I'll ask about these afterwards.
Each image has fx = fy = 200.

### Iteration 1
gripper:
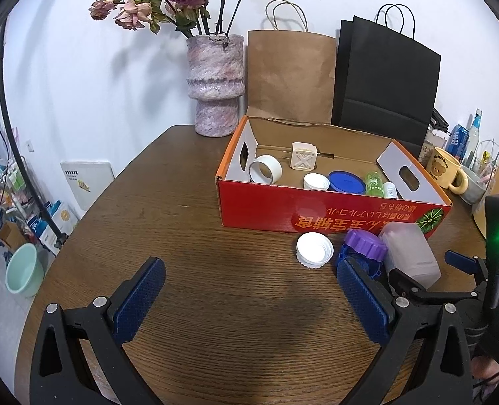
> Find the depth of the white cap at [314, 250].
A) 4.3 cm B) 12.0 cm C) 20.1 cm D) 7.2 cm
C)

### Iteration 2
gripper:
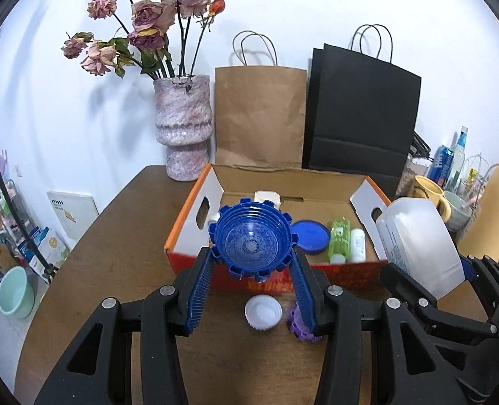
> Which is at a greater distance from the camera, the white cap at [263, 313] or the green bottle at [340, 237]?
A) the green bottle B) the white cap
A)
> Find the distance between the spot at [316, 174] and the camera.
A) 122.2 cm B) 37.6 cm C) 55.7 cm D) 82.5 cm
B)
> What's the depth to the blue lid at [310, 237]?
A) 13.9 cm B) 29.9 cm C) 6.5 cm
B)
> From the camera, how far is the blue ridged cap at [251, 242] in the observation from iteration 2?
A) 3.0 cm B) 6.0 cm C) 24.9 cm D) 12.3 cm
D)
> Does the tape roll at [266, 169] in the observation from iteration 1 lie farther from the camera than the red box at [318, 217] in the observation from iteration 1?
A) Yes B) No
A)

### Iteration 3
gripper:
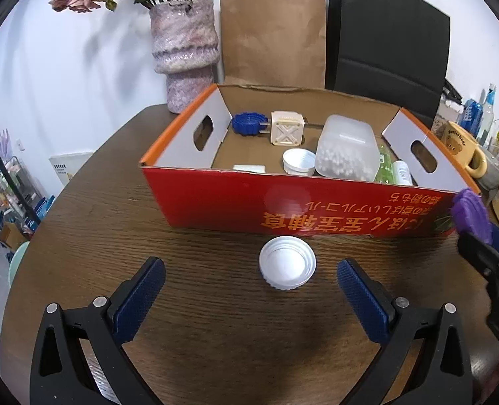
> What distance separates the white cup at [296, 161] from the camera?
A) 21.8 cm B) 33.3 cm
A)
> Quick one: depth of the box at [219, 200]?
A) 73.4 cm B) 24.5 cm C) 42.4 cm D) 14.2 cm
D)
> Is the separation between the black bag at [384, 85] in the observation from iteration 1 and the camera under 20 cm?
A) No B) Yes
A)
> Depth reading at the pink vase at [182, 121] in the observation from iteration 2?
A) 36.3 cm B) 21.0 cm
A)
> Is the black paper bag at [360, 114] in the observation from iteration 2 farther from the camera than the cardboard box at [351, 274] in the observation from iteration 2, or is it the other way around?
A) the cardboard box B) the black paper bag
B)
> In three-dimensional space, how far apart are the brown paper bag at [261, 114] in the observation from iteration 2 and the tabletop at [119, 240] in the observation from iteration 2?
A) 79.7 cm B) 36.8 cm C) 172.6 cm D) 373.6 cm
B)
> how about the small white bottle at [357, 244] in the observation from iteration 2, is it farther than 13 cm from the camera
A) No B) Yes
B)
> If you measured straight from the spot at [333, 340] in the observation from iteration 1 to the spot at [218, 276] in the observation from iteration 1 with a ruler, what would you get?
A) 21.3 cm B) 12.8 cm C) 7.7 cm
B)
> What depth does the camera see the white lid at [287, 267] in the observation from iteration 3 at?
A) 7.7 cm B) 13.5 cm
B)
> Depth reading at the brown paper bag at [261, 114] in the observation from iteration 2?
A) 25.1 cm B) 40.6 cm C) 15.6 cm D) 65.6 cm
B)
